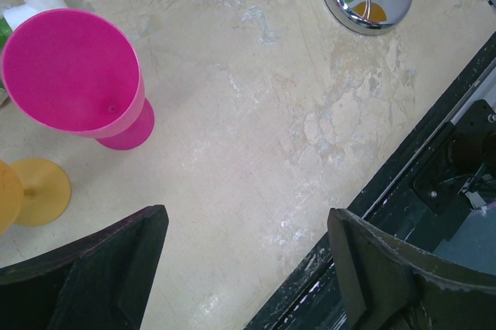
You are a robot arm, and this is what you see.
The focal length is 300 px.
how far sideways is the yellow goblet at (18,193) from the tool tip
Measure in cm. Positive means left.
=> +18.3
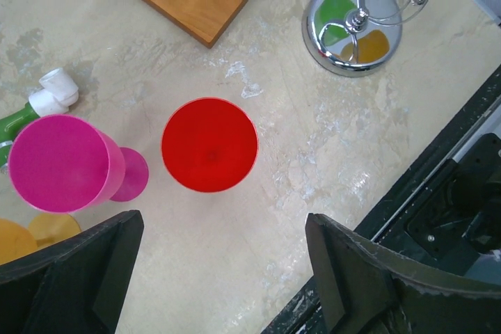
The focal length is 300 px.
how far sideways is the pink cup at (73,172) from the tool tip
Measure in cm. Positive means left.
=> +17.1
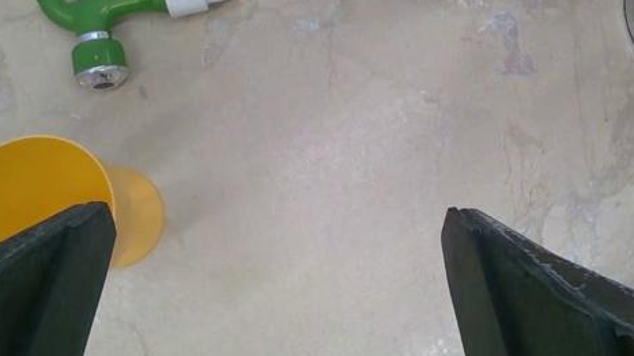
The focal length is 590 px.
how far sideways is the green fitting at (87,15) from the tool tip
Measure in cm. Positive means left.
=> +15.3
